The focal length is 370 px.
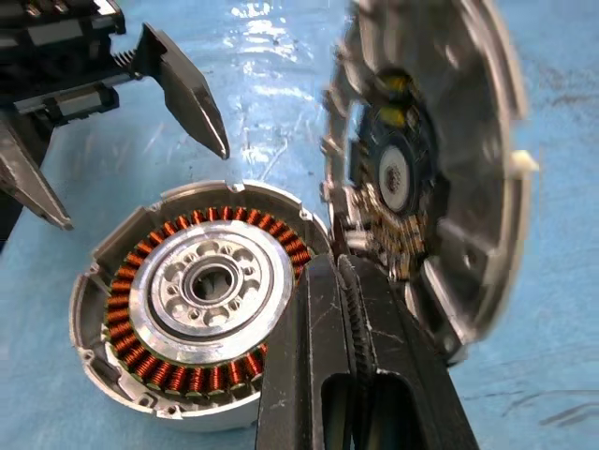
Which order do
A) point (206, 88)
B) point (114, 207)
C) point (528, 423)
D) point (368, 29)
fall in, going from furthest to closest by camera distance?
point (114, 207), point (206, 88), point (528, 423), point (368, 29)

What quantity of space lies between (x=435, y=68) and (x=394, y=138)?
29mm

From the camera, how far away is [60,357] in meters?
0.154

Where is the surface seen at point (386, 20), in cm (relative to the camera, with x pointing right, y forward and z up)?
(2.2, 8.9, 5.0)

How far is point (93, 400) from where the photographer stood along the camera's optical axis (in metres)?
0.144

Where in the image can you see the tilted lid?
(427, 179)

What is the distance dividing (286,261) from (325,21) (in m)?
0.319

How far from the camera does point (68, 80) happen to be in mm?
158

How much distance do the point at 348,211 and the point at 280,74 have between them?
0.203 metres

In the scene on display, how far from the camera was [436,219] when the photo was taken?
0.085m

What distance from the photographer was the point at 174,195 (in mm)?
163

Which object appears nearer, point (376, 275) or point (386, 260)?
point (376, 275)

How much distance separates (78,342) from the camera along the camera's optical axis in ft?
0.416

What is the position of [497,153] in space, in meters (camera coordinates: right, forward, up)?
(0.035, 0.064, 0.013)

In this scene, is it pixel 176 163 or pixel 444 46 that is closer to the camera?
pixel 444 46

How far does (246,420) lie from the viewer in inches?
5.02

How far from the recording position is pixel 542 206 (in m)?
0.201

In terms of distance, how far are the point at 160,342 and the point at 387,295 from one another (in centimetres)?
8.5
